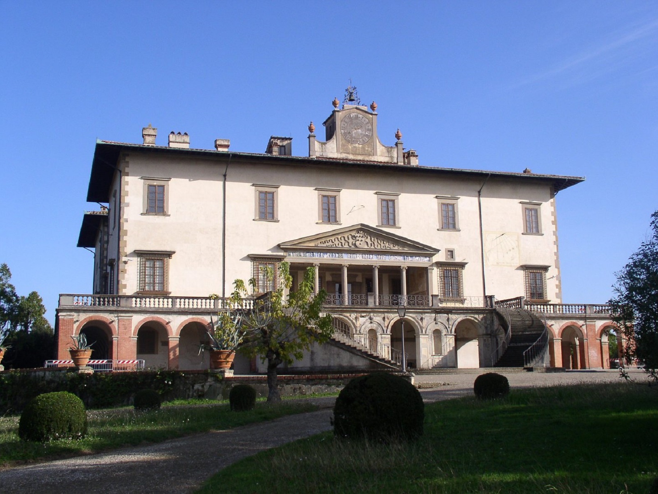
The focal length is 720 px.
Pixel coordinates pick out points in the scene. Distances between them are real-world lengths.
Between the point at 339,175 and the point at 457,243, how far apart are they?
7992 mm

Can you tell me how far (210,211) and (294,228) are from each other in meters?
4.67

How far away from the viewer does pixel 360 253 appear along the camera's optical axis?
129 ft

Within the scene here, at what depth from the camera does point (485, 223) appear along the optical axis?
4228 centimetres

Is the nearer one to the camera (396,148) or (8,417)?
(8,417)

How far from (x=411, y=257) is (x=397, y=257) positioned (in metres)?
0.84

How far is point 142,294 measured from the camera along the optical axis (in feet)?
117

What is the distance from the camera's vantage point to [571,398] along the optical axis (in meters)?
15.8

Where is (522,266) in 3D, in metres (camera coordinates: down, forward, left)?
(1.17, 42.16, -11.41)

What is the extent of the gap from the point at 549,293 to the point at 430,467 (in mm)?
34327

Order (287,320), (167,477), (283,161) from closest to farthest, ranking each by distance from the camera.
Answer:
1. (167,477)
2. (287,320)
3. (283,161)

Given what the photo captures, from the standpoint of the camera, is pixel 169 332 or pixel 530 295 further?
pixel 530 295

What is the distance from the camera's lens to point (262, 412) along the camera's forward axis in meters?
18.5

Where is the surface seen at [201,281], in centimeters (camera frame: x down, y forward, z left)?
(177, 3706, 661)

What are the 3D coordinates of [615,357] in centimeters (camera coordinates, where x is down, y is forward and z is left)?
(803, 5200, -2085)

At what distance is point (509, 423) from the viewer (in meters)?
13.3

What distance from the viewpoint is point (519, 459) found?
10328 millimetres

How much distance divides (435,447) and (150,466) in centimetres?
473

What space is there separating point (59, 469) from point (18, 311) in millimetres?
39455

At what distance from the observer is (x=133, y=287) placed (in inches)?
1420

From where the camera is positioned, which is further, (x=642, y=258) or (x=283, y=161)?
(x=283, y=161)

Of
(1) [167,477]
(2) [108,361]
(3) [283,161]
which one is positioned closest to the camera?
(1) [167,477]

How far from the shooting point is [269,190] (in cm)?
3912
